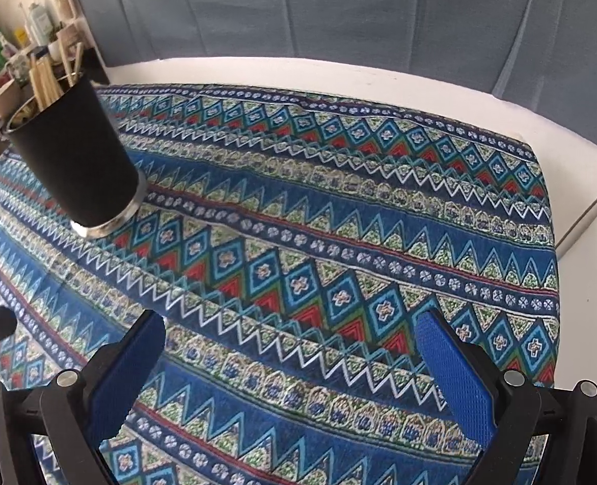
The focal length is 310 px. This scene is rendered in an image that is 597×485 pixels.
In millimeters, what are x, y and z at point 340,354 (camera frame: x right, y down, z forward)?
(32, 87, 231)

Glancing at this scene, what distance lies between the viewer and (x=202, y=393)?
220 millimetres

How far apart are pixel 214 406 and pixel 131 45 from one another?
77.4cm

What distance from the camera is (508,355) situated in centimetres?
21.1

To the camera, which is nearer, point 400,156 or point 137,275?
point 137,275

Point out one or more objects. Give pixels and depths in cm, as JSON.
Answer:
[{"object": "cup", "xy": [79, 161], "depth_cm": 24.5}]

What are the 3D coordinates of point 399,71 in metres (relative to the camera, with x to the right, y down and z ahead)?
(0.165, -0.272, 0.433)

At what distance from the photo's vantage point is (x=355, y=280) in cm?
26.4

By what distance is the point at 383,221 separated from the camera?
294 millimetres

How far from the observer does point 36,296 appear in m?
0.274

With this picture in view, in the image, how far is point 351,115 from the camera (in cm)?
38.5

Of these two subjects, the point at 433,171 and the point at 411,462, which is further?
the point at 433,171

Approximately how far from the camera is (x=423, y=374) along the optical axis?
215 mm

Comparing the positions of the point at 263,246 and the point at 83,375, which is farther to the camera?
the point at 263,246

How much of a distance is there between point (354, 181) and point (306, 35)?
0.988 feet

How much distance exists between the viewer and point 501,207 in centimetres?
29.1

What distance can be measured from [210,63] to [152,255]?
1.496 ft

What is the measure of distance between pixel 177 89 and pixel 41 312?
1.369ft
